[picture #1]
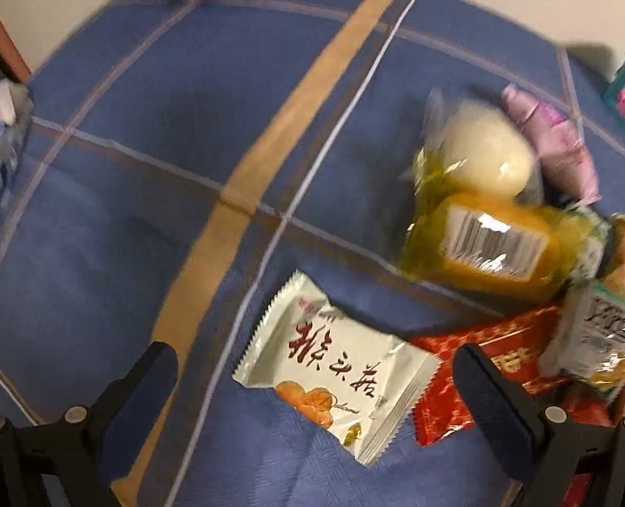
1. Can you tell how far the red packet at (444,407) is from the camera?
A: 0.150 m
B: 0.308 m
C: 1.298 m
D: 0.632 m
A
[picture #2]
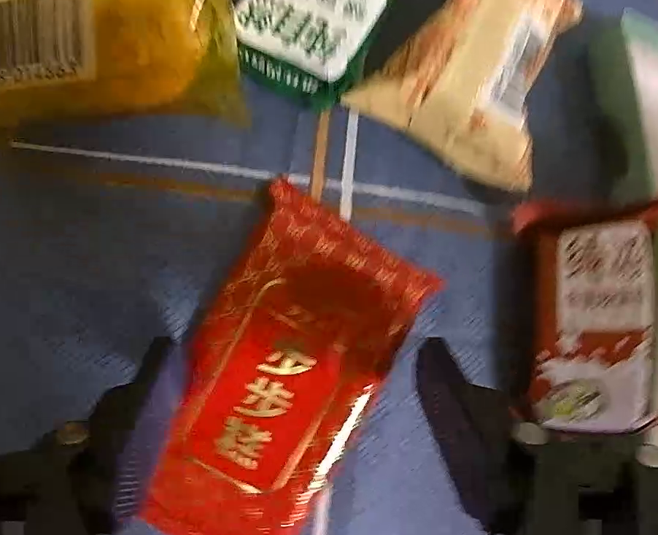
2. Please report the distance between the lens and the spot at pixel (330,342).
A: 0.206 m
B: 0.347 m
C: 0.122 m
C
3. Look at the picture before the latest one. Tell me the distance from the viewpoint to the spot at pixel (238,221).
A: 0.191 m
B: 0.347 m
A
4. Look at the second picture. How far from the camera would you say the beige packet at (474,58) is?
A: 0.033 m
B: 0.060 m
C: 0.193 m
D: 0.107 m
D
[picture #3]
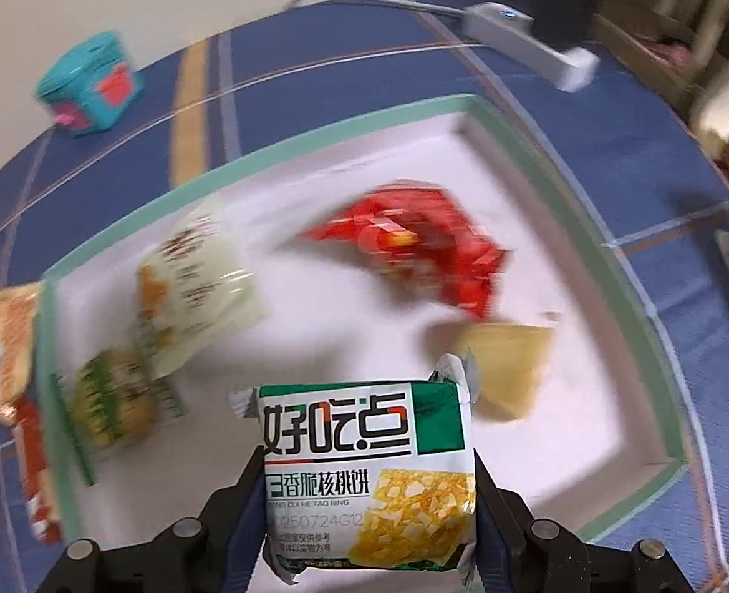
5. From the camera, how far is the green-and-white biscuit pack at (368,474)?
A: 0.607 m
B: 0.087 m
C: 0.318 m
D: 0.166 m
B
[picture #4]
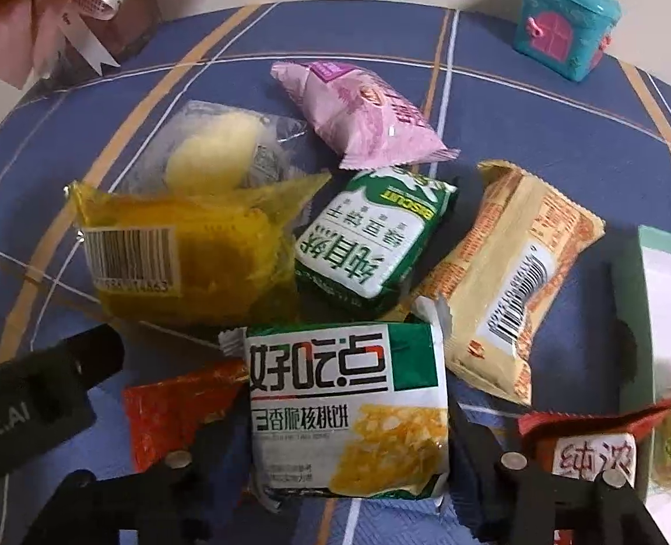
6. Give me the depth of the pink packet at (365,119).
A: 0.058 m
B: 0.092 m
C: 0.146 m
C
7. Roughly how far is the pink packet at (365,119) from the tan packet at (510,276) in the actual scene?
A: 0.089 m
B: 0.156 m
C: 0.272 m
A
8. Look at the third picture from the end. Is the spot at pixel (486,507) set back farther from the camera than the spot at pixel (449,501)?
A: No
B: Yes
A
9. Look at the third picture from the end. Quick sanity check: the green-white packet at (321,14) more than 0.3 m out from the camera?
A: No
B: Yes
A
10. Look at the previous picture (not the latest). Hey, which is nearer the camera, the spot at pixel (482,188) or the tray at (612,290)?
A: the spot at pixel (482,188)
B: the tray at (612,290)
B
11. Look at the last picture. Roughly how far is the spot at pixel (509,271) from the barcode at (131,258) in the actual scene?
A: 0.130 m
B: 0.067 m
A
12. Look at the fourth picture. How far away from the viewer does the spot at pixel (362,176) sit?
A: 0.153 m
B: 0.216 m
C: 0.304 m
A
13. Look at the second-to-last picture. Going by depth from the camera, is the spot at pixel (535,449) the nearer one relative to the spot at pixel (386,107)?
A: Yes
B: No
A
